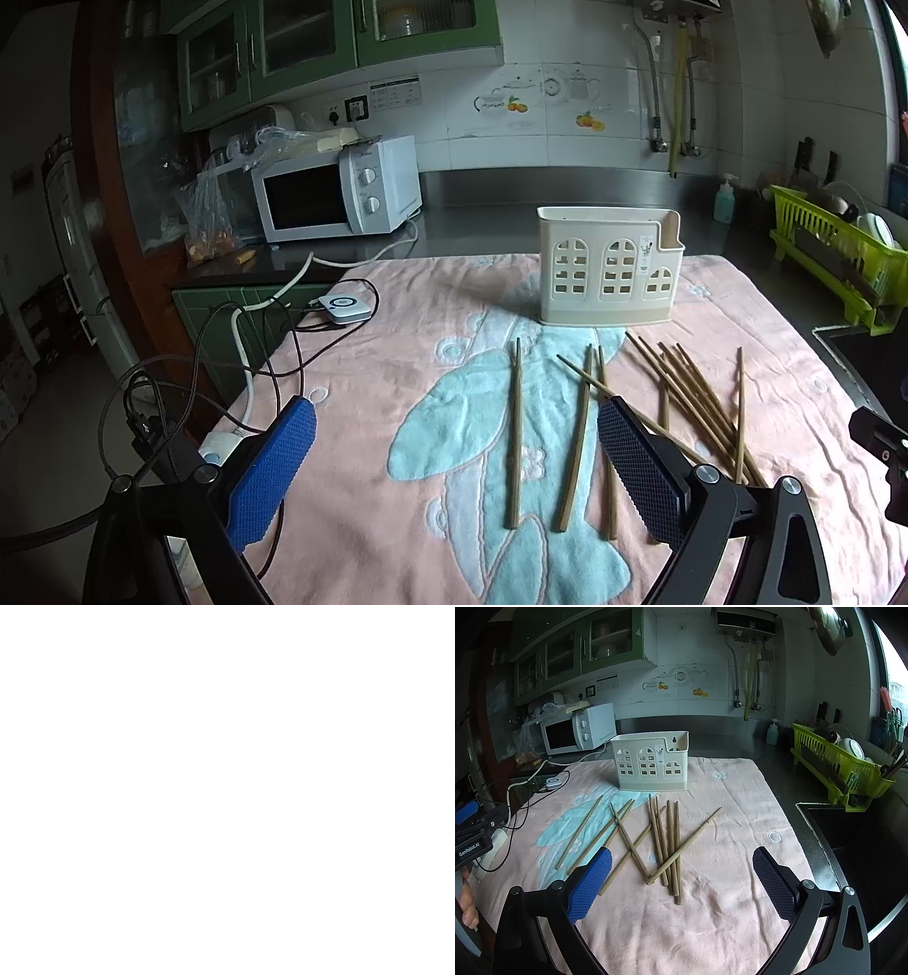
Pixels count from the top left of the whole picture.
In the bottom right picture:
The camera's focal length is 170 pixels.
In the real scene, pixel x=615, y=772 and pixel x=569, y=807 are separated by 218 mm, point to point.
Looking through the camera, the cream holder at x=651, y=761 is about 413 mm away.
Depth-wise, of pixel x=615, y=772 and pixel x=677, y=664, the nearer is pixel x=615, y=772.
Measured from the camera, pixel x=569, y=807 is 403 mm away.
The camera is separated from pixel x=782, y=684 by 752 mm.
